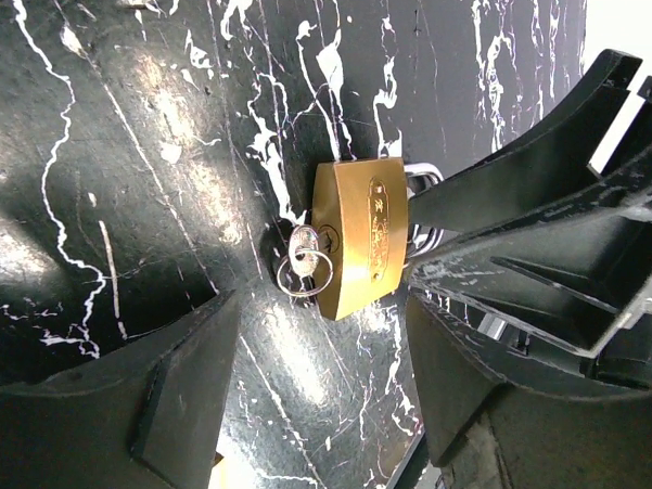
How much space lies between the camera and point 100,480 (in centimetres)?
6.4

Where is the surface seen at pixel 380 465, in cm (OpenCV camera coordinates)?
(3.5, 14.1, 26.6)

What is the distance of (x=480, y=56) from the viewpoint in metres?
0.274

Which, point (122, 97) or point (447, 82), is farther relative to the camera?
point (447, 82)

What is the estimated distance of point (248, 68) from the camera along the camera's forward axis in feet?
0.464

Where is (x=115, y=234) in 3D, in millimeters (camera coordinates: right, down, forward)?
(-59, -3, 117)

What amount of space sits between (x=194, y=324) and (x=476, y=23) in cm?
25.7

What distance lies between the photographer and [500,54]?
299 millimetres

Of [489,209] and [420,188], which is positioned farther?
[420,188]

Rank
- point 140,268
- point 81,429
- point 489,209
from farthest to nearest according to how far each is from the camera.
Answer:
point 489,209
point 140,268
point 81,429

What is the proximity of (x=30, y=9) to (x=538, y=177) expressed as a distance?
8.12 inches

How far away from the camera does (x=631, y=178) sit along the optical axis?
5.64 inches

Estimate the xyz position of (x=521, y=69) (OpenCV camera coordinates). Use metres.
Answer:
(0.155, -0.139, 0.334)

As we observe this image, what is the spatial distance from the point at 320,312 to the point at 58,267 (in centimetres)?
11.0

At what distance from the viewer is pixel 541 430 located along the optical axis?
0.190ft

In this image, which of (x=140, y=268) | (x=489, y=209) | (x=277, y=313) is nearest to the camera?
(x=140, y=268)

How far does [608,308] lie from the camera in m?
0.160

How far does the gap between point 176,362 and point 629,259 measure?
16.2 centimetres

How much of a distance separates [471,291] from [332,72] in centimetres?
10.8

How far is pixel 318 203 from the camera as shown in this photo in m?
0.172

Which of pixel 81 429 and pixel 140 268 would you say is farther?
pixel 140 268

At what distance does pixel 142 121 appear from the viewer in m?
0.118

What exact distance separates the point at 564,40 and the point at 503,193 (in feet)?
0.974
